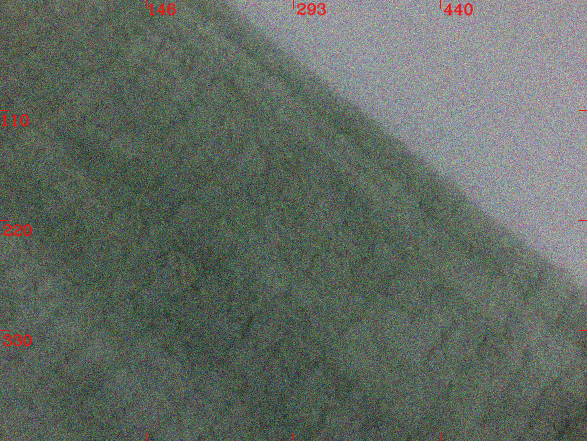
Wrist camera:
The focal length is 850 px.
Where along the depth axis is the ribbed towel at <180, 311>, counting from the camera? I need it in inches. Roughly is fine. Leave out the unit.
8
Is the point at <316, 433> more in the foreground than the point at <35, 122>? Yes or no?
Yes.
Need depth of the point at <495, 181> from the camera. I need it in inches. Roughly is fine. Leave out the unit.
9
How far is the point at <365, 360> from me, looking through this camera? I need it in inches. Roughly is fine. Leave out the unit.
8
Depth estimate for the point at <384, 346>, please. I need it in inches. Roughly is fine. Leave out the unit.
8
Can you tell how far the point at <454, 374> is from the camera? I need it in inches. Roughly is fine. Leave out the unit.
8
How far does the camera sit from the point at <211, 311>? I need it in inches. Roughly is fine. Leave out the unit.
8
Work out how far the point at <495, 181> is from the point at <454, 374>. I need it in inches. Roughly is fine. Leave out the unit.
2
